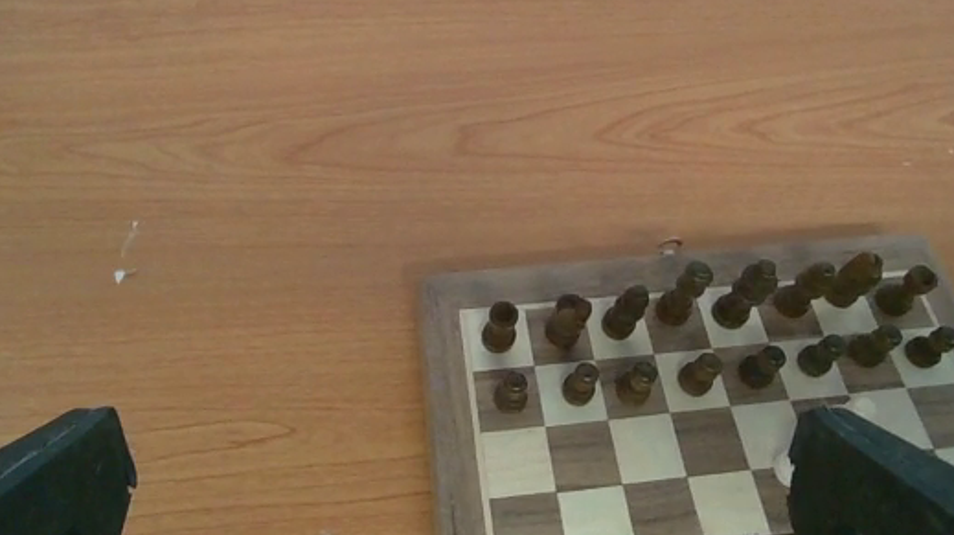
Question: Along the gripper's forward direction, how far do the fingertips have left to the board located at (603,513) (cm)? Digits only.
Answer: 15.6

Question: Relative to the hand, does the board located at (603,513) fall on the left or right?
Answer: right

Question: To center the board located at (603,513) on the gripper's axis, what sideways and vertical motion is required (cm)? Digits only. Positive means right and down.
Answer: 6.5, 19.0

